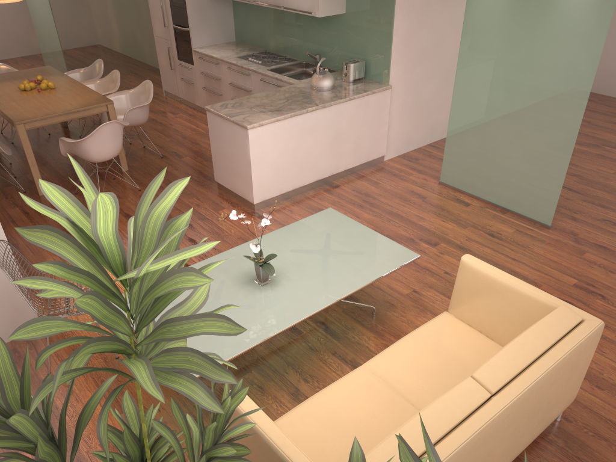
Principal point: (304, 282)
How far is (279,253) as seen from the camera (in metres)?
3.72

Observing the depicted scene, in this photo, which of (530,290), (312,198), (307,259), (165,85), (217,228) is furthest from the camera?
(165,85)

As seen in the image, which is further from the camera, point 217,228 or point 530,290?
point 217,228

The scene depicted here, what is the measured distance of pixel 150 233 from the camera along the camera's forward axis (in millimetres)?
1464

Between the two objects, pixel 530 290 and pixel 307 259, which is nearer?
pixel 530 290

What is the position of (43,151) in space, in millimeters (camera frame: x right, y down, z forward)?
(-3329, -1667, 6771)

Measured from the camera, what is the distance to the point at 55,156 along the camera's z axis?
6655 mm

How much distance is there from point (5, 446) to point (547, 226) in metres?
4.85

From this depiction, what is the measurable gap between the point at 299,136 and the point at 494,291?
2923mm

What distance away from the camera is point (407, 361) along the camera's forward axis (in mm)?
3041

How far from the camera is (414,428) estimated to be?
7.07 feet

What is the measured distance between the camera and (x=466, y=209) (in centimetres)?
538

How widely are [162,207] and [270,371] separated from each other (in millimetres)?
2256

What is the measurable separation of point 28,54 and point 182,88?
204 inches

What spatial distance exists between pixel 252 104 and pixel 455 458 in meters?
4.24

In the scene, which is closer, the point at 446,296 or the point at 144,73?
the point at 446,296

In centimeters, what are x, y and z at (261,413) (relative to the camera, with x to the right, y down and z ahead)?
(-18, 56, 227)

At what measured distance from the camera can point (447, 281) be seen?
4.38 metres

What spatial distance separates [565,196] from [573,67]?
5.29 ft

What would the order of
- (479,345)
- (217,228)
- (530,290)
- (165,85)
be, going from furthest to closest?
(165,85)
(217,228)
(479,345)
(530,290)

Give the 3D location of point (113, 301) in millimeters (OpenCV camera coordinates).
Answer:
(-516, 52, 1437)

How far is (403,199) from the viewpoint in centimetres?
558

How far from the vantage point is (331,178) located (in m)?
5.93
